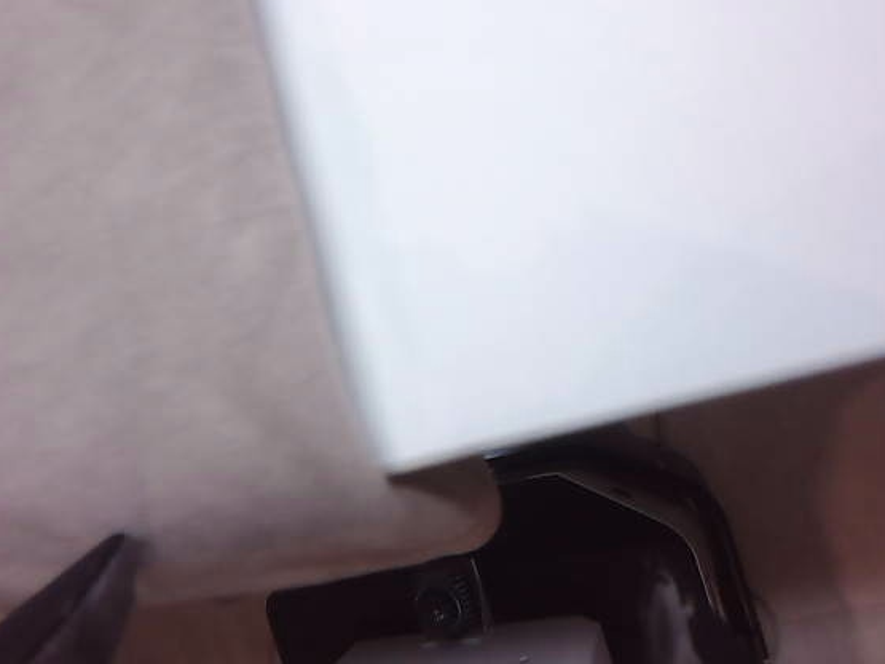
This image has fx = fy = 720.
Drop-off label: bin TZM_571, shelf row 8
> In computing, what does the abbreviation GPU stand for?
Graphics processing unit
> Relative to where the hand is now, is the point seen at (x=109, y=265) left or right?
Left
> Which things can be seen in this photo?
A flat white panel, a beige-grey cloth-like surface, a dark pointed tip, and a black object with a curved frame and a small ridged round part.
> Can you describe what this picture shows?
It is a blurry close-up of a white flat panel over a beige-grey, cloth-like surface, with a black curved object below and a dark pointed tip at the lower left.
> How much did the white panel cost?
The photo can't tell me that.
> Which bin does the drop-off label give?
Bin TZM_571
